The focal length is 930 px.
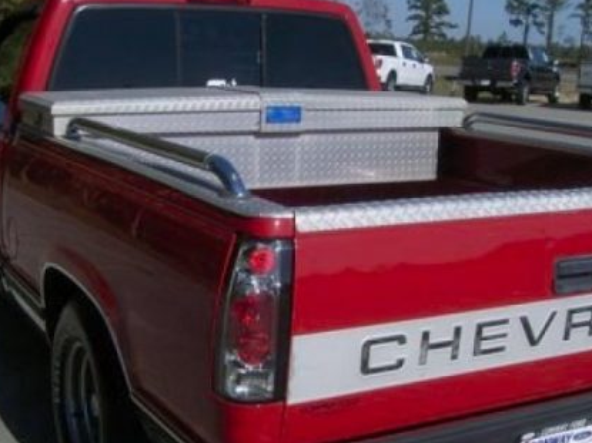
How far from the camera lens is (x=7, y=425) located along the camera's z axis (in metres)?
4.15

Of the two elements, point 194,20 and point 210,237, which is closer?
point 210,237

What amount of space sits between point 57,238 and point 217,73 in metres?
1.62

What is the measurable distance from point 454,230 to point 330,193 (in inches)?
79.1

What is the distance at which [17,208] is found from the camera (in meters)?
3.97

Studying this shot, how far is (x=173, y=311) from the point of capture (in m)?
2.49

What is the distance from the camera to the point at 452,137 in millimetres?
4669

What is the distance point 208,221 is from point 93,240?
790 millimetres

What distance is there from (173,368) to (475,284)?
33.3 inches

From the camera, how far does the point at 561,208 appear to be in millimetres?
2620

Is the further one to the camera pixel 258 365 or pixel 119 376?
pixel 119 376

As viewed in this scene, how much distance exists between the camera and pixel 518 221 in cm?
254

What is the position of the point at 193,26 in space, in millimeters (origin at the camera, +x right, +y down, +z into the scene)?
(-513, -973, 4633)

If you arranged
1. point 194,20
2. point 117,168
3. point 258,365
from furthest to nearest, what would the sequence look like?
point 194,20 → point 117,168 → point 258,365

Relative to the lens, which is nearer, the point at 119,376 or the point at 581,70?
the point at 119,376

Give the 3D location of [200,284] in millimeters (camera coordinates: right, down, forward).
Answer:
(-243, 160, 2354)

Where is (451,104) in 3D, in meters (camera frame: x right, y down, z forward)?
(0.76, -0.58, 4.62)

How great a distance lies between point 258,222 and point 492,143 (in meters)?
2.51

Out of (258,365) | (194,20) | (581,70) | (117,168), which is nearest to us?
(258,365)

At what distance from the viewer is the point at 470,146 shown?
182 inches

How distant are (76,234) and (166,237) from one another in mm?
769

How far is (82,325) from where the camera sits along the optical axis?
3221 millimetres

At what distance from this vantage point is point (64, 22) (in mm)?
4267
